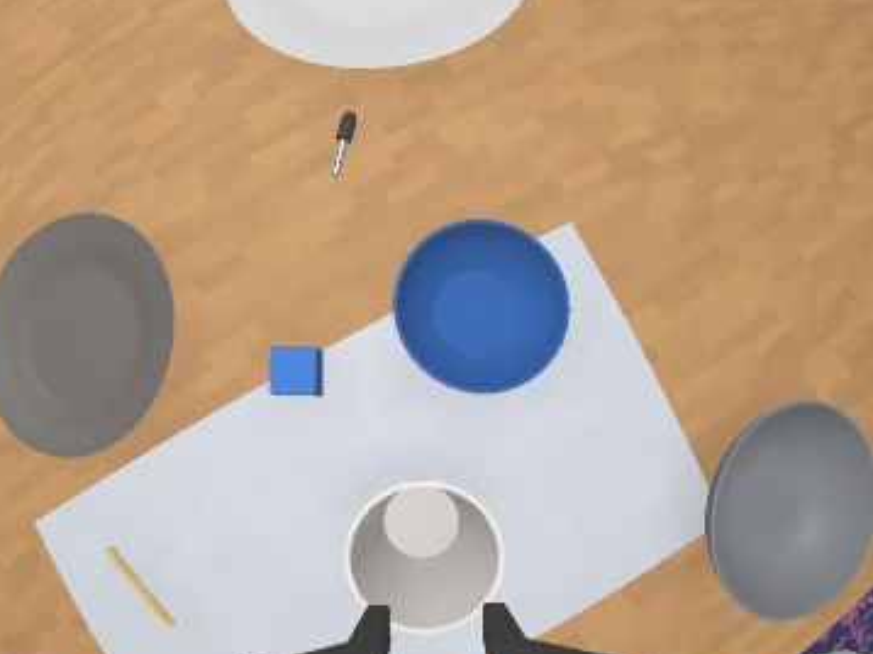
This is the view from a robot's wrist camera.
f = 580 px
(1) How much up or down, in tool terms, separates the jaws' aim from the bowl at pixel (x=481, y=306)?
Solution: up 11.7 centimetres
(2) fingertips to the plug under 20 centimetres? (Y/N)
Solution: N
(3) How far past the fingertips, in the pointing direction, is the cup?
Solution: approximately 26.4 centimetres
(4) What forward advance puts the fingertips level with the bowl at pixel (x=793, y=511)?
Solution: approximately 27.5 centimetres
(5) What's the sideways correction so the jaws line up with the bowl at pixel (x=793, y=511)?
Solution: right 29.5 centimetres
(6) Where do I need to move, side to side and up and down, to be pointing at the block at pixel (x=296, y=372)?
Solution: left 8.9 centimetres, up 7.0 centimetres
